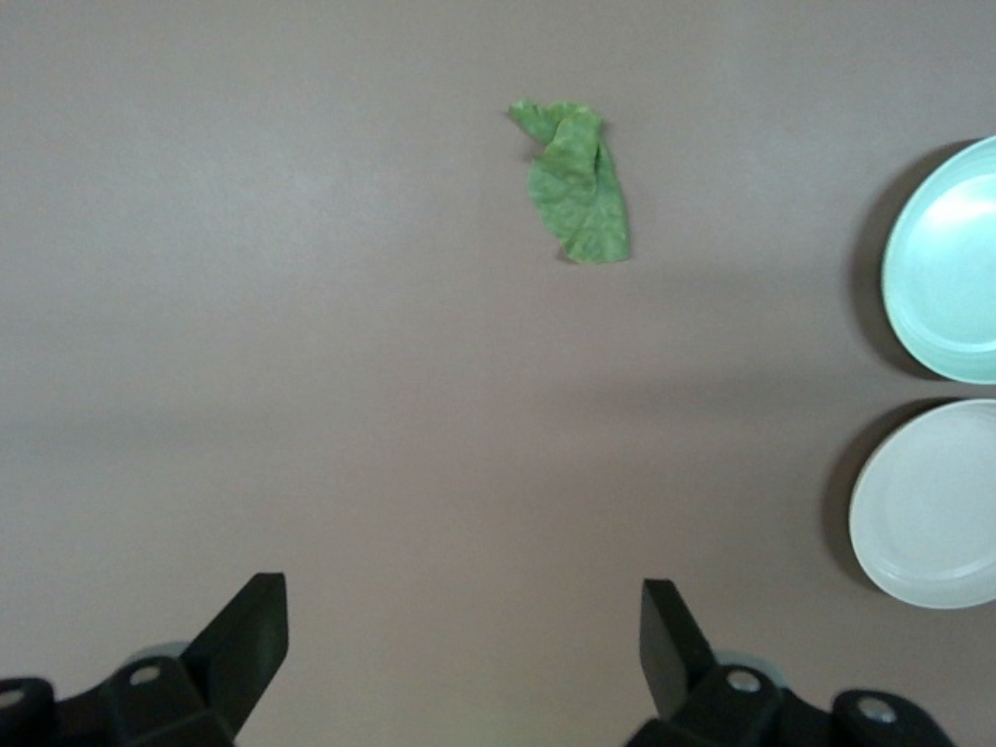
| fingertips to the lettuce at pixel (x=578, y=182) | 38.1 cm. |
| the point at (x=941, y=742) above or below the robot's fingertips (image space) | Below. |
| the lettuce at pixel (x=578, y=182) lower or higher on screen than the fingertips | Higher. |
